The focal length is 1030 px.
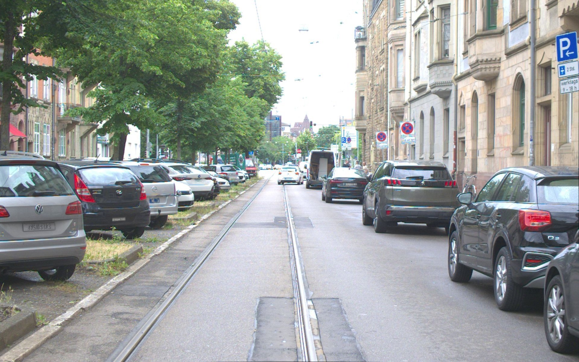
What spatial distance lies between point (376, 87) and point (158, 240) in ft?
205

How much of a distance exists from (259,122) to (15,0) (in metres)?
54.6

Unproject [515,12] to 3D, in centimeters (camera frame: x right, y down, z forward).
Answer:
(674, -484, 3052)

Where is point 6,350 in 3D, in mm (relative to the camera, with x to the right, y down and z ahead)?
(-2112, 1291, 7765)

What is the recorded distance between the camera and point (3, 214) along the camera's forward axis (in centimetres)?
1130

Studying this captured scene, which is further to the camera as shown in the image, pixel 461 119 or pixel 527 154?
pixel 461 119

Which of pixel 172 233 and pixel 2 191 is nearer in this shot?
pixel 2 191

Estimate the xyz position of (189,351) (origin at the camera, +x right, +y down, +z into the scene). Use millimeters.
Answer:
(-772, 1364, 8155)

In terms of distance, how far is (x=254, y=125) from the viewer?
62464 mm

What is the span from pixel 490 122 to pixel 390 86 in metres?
32.8

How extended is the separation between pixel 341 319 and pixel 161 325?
1.76 meters

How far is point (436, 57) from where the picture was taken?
46571 mm

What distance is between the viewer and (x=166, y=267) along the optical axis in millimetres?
14407

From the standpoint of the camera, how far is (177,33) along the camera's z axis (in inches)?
1063

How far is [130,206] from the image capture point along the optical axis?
62.2ft

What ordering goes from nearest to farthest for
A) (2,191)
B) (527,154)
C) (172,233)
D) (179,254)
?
(2,191)
(179,254)
(172,233)
(527,154)

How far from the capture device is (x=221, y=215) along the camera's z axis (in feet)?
92.5

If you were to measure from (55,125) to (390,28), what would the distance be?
22753 mm

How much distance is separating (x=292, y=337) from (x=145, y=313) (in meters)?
1.94

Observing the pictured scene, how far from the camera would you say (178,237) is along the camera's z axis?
64.1 ft

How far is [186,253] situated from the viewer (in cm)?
1659

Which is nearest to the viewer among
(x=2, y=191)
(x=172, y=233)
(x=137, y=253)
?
(x=2, y=191)

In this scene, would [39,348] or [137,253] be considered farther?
[137,253]
